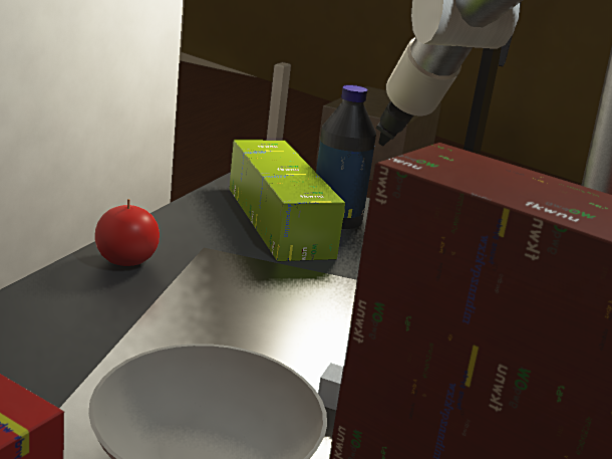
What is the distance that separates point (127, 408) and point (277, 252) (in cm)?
33.8

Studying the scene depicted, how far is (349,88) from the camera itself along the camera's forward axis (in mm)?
982

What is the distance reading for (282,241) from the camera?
90.4 cm

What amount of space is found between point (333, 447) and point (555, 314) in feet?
0.489

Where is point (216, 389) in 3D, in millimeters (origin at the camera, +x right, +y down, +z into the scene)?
(-71, 126, 647)

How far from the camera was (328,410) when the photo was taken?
2.183 ft

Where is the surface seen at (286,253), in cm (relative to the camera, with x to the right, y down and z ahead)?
(-2.2, 2.7, 91.2)

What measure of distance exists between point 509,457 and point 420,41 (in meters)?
0.555

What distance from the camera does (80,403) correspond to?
0.632 m

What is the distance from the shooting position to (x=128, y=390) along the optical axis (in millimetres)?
614

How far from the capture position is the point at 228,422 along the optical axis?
24.69 inches

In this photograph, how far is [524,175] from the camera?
0.374m

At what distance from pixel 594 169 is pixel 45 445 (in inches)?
15.92

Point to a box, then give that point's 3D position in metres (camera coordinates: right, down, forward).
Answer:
(286, 201), at (-0.021, -0.031, 0.891)

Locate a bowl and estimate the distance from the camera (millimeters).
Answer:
[207, 421], 625 millimeters

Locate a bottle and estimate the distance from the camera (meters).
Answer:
(348, 154), 0.984 meters

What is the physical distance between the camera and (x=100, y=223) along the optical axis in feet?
2.736

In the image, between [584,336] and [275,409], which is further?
[275,409]
